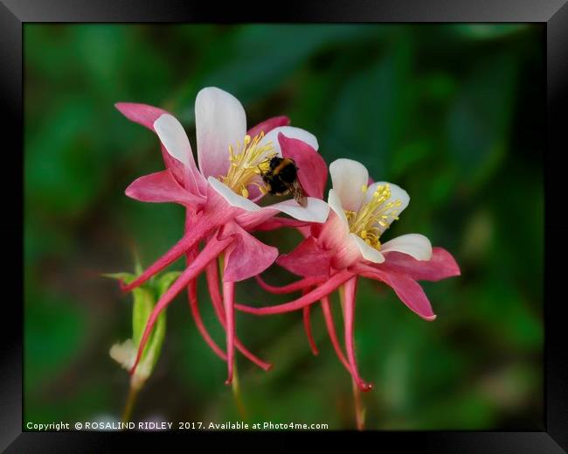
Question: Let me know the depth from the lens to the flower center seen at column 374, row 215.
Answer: Looks like 22.6 cm.

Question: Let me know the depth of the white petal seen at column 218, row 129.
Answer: Looks like 22.5 cm.

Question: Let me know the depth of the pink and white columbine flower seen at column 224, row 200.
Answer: Looks like 21.8 cm.

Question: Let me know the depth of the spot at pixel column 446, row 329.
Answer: Looks like 23.2 cm.

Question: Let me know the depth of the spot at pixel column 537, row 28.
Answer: Looks like 23.2 cm.

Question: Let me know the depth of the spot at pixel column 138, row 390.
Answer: Looks like 23.1 cm.

